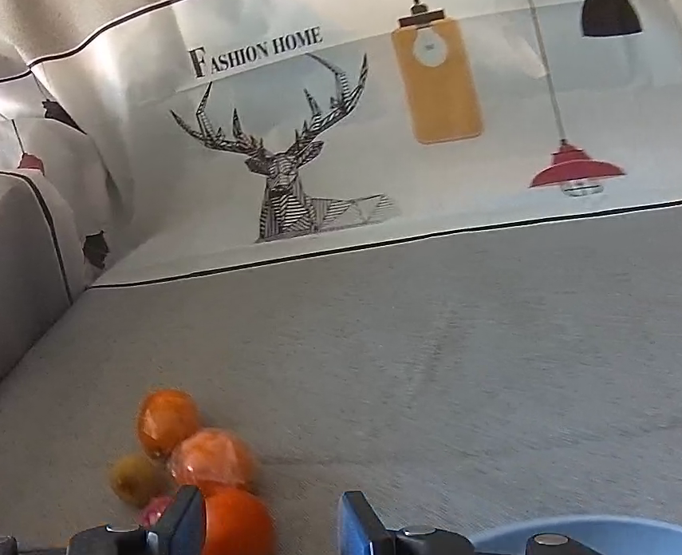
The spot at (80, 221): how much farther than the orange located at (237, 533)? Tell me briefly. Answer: Roughly 0.30 m.
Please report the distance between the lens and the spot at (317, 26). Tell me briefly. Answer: Depth: 0.51 m.
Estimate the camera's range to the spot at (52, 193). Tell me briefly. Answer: That's 0.44 m.
